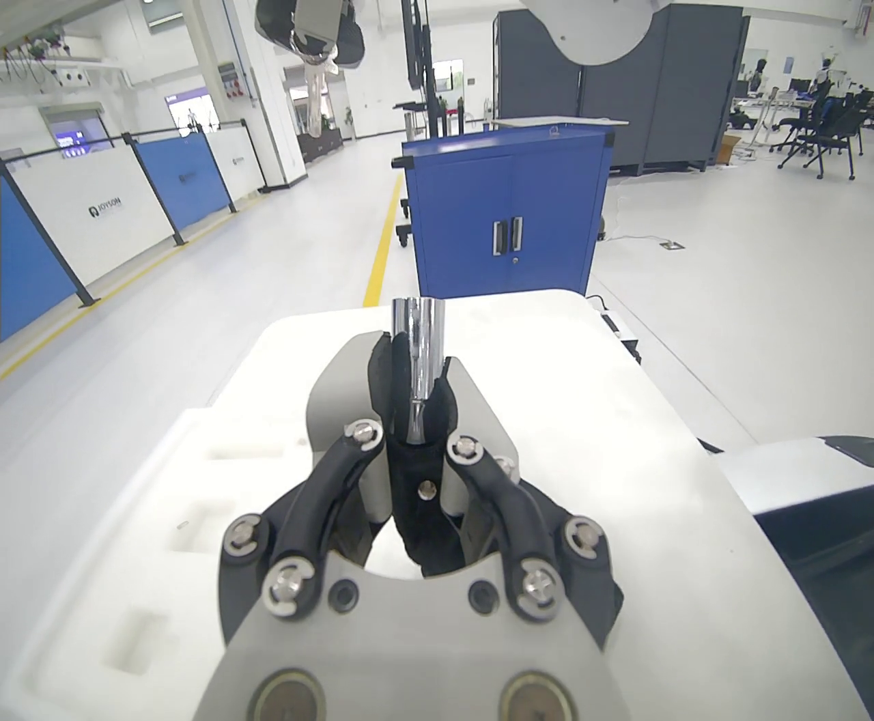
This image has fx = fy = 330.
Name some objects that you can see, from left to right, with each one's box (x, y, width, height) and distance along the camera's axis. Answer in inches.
1. white barrier panel: [15, 145, 158, 140], 115.3 in
2. blue barrier panel: [137, 133, 93, 96], 152.1 in
3. white barrier panel: [205, 127, 59, 73], 186.0 in
4. dark gray metal cabinet: [298, 128, 45, 35], 255.1 in
5. blue metal cabinet: [399, 124, 213, 174], 41.0 in
6. dark gray metal cabinet: [494, 10, 86, 108], 125.6 in
7. dark gray metal cabinet: [579, 9, 89, 158], 123.4 in
8. dark gray metal cabinet: [645, 4, 98, 159], 111.0 in
9. cardboard box: [716, 135, 26, 30], 145.3 in

